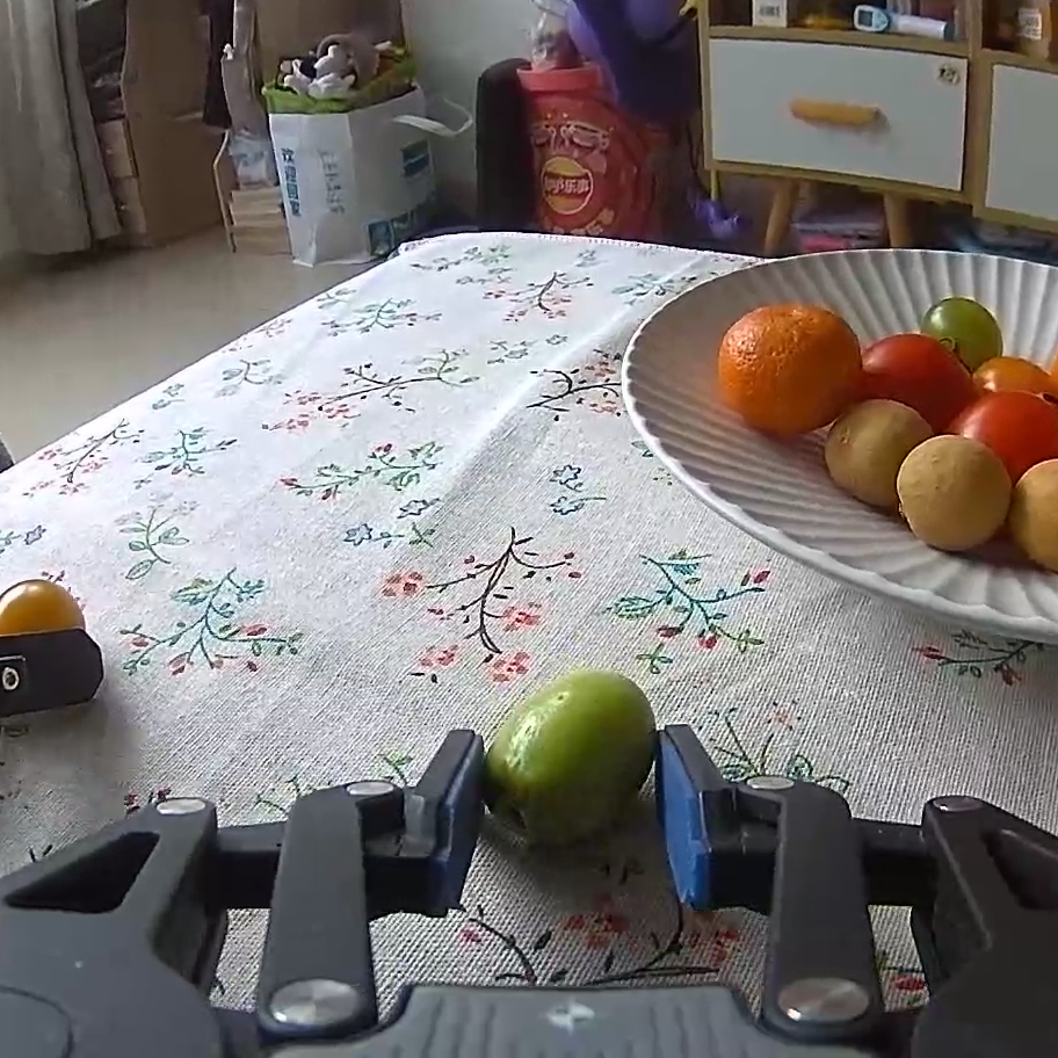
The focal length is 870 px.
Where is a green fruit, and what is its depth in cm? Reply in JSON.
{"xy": [571, 753], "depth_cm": 13.1}
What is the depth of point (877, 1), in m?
0.988
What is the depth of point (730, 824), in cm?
9.6
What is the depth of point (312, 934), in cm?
6.5
